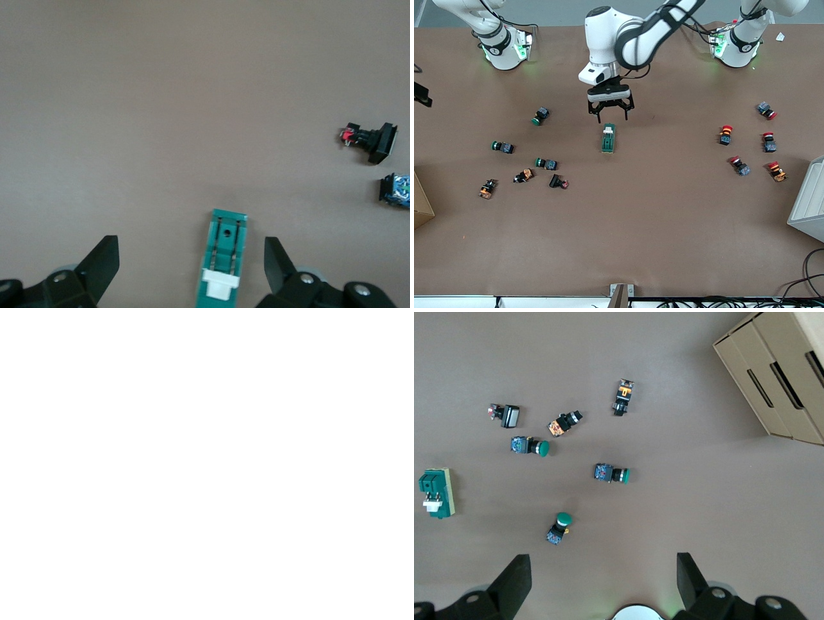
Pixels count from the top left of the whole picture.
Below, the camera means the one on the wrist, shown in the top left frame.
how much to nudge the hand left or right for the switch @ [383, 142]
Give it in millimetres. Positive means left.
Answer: -249
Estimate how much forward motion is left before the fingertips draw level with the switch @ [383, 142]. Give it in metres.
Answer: 0.176
